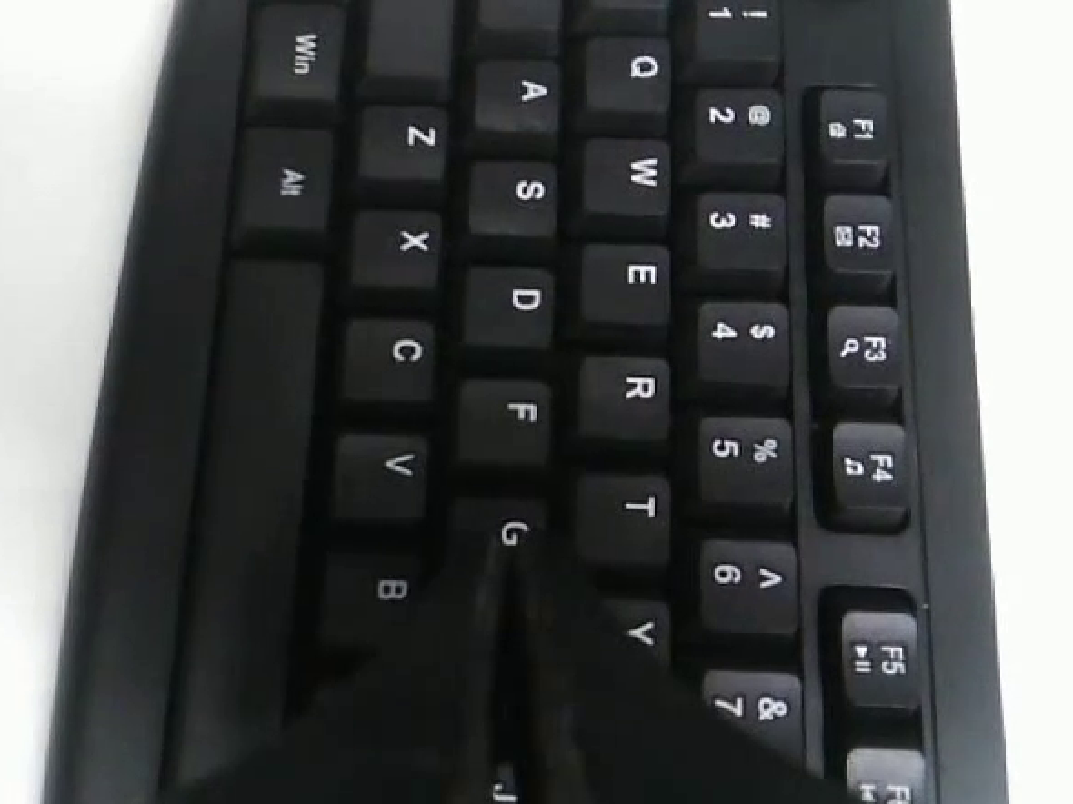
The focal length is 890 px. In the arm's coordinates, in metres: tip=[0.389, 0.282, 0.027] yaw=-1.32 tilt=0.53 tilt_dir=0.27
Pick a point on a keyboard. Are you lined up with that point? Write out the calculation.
Keyboard: pixel (517, 195)
Where the gripper would land: (506, 632)
Offset right in the image ≈ 0.001 m
Offset up in the image ≈ 0.071 m
Image right, in the arm's axes = (cos(yaw), sin(yaw)) = (cos(-1.32), sin(-1.32)) = (0.248, -0.969)
Image up, in the arm's axes = (-sin(yaw), cos(yaw)) = (0.969, 0.248)
Move = offset right * image right + offset up * image up = 0.001 * (0.248, -0.969) + 0.071 * (0.969, 0.248) = (0.069, 0.017) m
Target = tip + move = (0.389, 0.282) + (0.069, 0.017) = (0.458, 0.299) m
Length of the move = sqrt(0.069^2 + 0.017^2) = 0.071 m
Lined up (within 0.02 m)? 0.071 >= 0.02, so no
